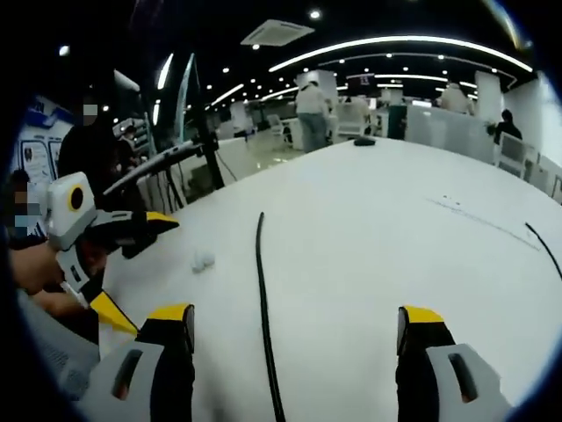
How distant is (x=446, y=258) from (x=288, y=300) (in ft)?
0.64

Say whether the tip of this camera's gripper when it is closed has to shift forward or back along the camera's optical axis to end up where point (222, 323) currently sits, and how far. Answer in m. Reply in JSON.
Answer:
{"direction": "forward", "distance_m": 0.029}

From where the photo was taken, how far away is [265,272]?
20.9 centimetres

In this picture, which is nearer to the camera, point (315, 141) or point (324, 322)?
point (324, 322)

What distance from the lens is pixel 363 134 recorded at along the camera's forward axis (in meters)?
2.57

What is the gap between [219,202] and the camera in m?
0.41

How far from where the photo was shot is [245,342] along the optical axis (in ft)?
0.45

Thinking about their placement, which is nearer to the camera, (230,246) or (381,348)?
(381,348)

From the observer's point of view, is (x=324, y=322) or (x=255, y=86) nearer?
(x=324, y=322)

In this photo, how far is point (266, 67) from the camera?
4110mm

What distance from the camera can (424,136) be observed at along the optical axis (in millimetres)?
677

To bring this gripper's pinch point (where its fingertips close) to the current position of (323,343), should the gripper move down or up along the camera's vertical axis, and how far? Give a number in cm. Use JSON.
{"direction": "down", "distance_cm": 4.1}

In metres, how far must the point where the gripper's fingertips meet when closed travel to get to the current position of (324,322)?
0.04

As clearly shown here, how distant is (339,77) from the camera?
16.074 feet

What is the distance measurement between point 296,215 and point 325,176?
0.18 metres

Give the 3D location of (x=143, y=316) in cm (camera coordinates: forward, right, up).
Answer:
(15.7, -18.4, -12.5)

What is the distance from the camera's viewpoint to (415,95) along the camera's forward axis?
2.08 meters

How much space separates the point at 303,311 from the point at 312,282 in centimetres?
3.6

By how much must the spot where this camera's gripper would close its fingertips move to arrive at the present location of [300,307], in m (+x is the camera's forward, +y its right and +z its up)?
(0.037, 0.007, -0.023)

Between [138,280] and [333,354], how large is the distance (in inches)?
11.58

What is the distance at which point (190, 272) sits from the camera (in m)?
0.22

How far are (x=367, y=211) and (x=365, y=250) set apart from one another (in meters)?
0.09

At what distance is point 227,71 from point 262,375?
5.70 meters

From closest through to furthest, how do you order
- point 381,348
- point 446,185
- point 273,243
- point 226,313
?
point 381,348, point 226,313, point 273,243, point 446,185

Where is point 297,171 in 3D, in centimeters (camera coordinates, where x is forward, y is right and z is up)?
(49.6, 2.3, 12.6)

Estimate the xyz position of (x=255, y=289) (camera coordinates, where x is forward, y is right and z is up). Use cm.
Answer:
(18.9, -3.5, -7.7)

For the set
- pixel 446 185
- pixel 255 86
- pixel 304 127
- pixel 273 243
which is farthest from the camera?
pixel 255 86
